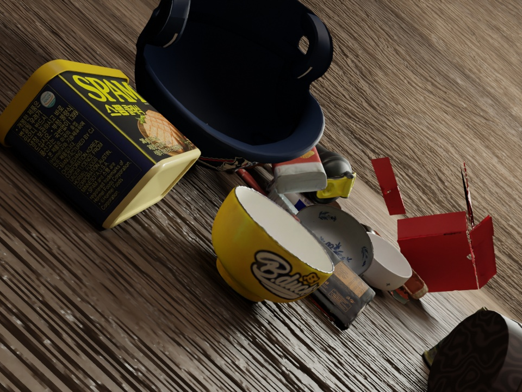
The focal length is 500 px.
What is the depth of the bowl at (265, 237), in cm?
45.5
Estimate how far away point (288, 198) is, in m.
0.839
